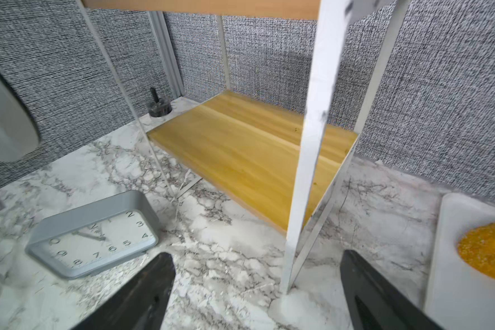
how much further does the gripper need to advance to be level with the grey rectangular clock
A) 4.1 cm B) 14.5 cm C) 7.7 cm
B
Side offset from my fingertips to the grey rectangular clock?
A) 26.0 cm right B) 26.0 cm left
B
